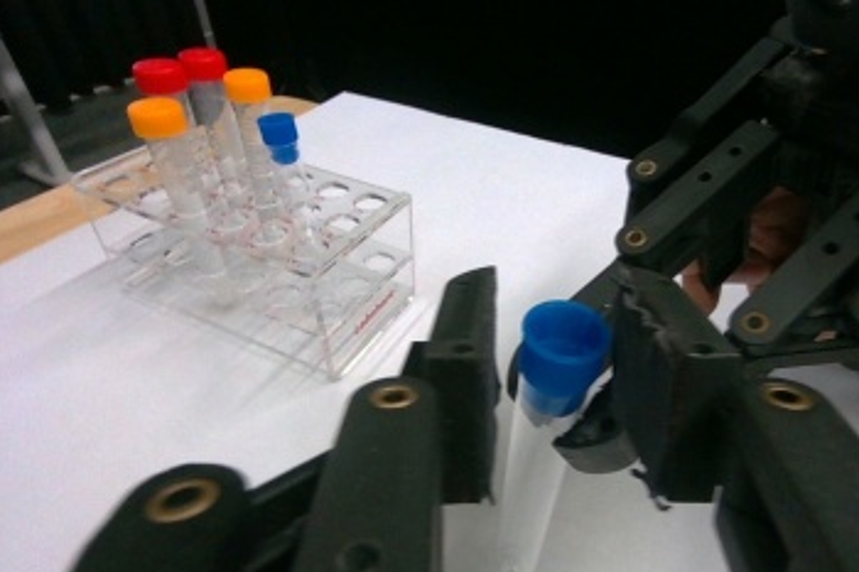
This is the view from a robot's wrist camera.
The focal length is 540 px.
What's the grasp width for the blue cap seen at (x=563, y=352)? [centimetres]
1.7 cm
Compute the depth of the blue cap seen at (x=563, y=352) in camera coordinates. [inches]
4.0 in
